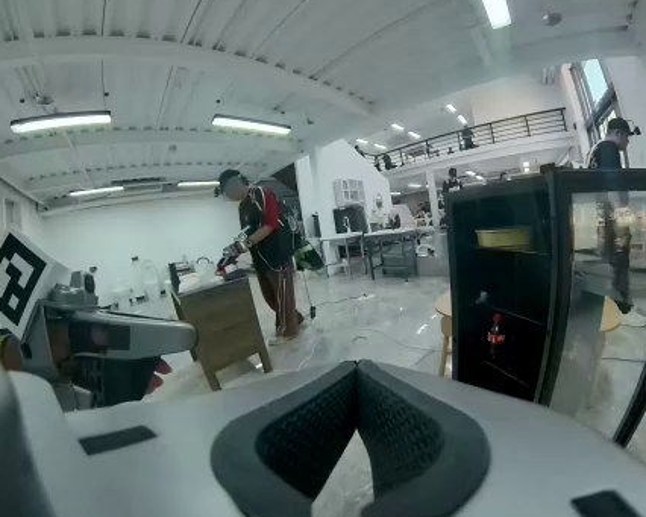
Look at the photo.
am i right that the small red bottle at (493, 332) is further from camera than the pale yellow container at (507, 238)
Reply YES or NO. YES.
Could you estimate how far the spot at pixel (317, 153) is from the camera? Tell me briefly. Estimated at 424 cm.
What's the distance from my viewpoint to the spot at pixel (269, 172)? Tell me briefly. 542 cm or so.
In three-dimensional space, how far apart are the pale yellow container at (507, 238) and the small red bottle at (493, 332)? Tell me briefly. Somewhere around 34 cm.
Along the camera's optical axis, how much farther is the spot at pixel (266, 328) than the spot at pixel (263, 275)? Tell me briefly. Just about 39 cm.
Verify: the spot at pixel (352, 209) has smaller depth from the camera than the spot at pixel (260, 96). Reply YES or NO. NO.
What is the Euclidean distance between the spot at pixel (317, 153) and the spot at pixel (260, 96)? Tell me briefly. Looks like 177 cm.
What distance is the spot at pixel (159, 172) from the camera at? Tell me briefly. I'd estimate 446 cm.
